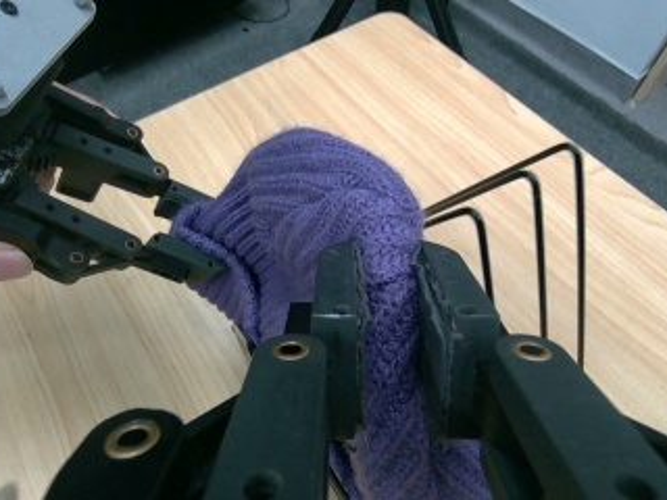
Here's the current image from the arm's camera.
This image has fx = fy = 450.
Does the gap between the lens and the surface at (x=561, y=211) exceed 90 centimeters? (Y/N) N
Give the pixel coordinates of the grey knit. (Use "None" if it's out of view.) None
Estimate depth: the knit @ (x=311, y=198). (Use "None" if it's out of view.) 14.1 centimeters
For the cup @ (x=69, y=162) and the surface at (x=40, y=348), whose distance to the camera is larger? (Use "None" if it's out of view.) None
